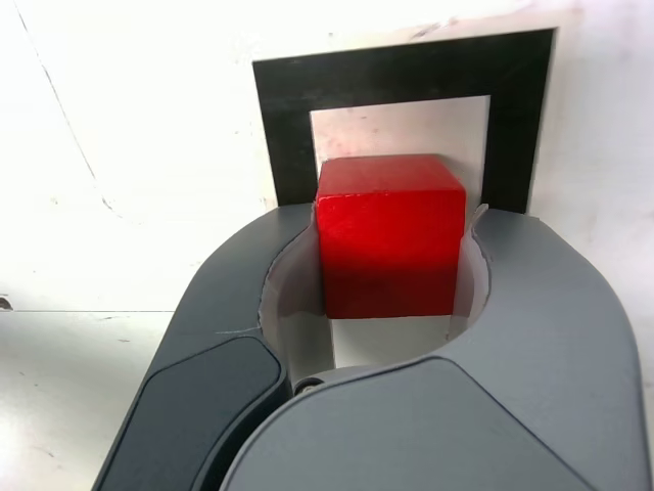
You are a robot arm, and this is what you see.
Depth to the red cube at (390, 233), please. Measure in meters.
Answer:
0.110
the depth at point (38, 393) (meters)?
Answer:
0.256
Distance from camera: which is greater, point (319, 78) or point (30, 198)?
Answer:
point (30, 198)
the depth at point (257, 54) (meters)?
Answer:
0.135
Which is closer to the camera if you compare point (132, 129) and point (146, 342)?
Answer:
point (132, 129)
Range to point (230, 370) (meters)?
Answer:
0.069
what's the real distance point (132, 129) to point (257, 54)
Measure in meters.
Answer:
0.059
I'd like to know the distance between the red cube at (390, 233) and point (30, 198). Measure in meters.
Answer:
0.166
